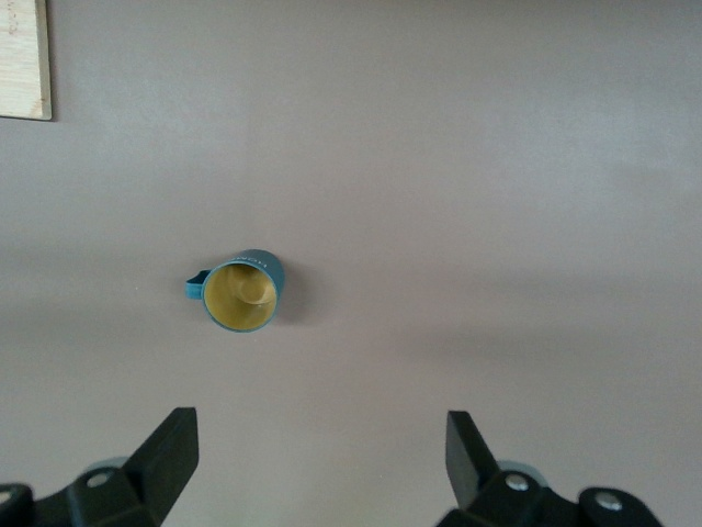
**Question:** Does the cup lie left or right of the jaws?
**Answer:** Left, I think.

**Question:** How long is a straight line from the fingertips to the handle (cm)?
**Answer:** It measures 35.6 cm.

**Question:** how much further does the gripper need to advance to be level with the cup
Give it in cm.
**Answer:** Around 39.8 cm to go.

